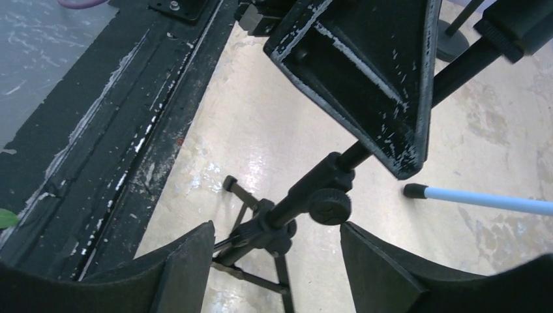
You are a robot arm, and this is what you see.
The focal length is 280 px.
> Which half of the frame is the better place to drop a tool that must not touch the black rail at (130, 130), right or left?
right
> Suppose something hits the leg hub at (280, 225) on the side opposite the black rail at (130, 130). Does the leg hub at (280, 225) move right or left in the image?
left
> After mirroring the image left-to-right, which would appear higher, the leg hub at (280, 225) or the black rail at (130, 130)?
the black rail
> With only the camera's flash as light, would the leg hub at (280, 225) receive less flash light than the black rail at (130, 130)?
no
